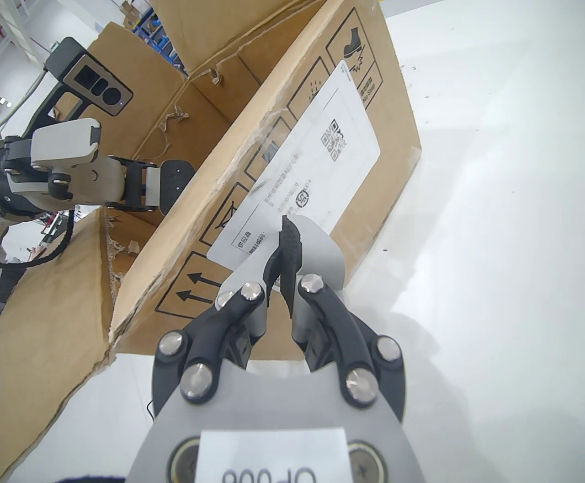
What's the camera-distance offset of pixel (423, 396) beyond pixel (311, 106)? [meters] A rough figure will do.
=> 0.02 m
How much extra distance from the camera does pixel (483, 106) have compared with the box at (292, 137)? [meters] A rough figure will do.
=> 0.07 m
How far into the scene is pixel (276, 109), counting from the camera? [meters] A rough figure will do.
=> 0.11 m
Find the distance between pixel (346, 116) and the camera. [meters] A rough figure will do.
=> 0.14 m
What's the camera's distance to pixel (464, 326)? [meters] A rough figure will do.
=> 0.14 m
What distance separates pixel (289, 99) from the camera? [meters] A rough figure will do.
=> 0.11 m
Quick check: how far is the box at (292, 137) from pixel (483, 106)? [meters] A rough figure will do.
=> 0.22 m
